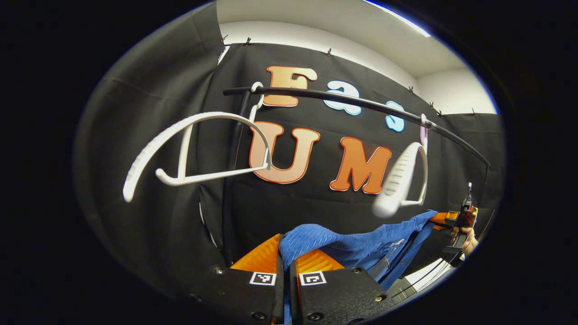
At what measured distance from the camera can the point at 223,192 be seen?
0.764 feet

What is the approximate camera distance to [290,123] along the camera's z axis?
2.046 feet

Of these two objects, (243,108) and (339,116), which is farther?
(339,116)

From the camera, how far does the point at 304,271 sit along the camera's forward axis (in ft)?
0.233

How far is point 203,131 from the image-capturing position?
1.992 feet

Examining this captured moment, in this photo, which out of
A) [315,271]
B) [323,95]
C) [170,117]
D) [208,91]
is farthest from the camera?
[208,91]

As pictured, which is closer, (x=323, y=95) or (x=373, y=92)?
(x=323, y=95)

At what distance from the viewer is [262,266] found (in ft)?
0.242

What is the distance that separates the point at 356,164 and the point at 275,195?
435 mm

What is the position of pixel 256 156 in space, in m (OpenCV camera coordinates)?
(-0.148, -0.044, 0.646)

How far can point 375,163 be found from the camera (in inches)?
26.88

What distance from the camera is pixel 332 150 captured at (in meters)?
0.658

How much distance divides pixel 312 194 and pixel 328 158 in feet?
0.683

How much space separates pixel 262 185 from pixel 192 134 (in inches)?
17.28

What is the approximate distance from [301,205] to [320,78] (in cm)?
75.7

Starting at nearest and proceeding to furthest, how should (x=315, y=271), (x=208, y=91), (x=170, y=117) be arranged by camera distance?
(x=315, y=271) < (x=170, y=117) < (x=208, y=91)

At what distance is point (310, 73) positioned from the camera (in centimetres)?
62.9

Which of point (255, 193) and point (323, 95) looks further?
point (255, 193)

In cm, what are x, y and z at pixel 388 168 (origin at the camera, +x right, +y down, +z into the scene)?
(57.8, 2.2, 70.1)

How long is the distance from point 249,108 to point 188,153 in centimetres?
50.7

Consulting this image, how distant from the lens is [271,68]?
605mm

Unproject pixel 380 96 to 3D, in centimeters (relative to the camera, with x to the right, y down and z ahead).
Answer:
(57.4, -48.4, 67.3)

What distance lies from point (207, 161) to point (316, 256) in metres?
0.698
